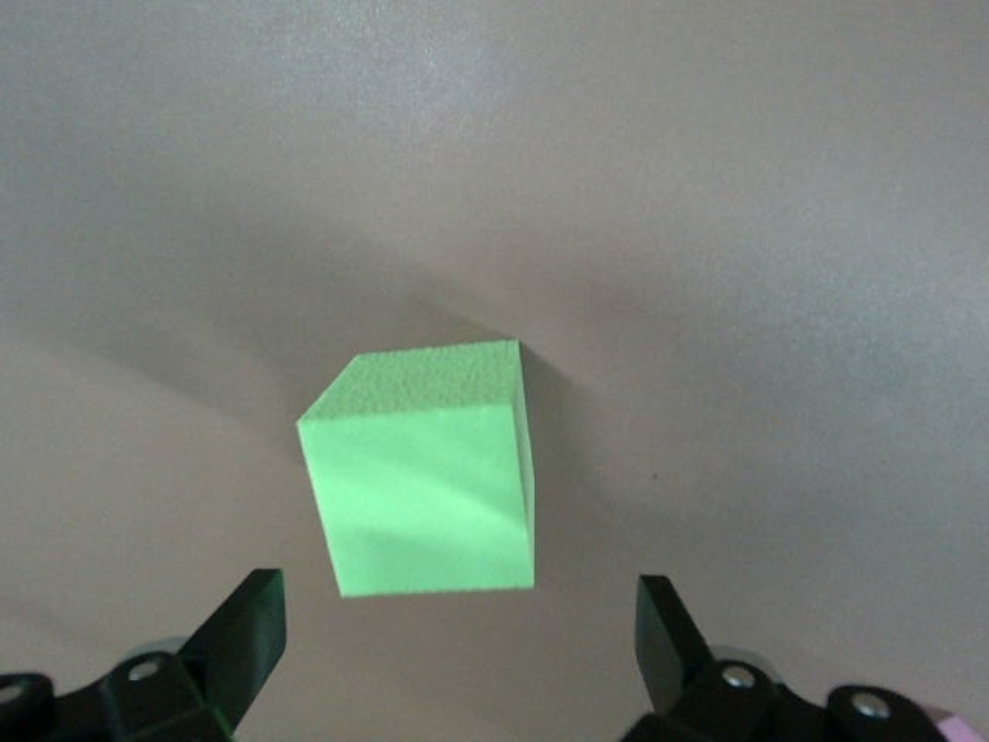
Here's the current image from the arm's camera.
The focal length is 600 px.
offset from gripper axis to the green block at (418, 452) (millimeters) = 13 to the left / 41 up
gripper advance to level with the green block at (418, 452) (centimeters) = 0.8
